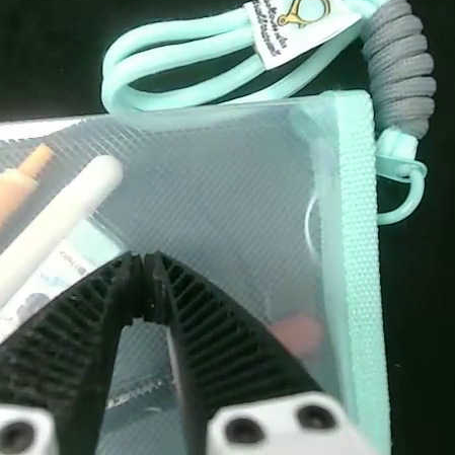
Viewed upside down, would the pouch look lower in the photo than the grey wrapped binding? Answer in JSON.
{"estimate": "no"}
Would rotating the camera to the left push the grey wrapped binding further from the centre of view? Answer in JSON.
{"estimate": "yes"}
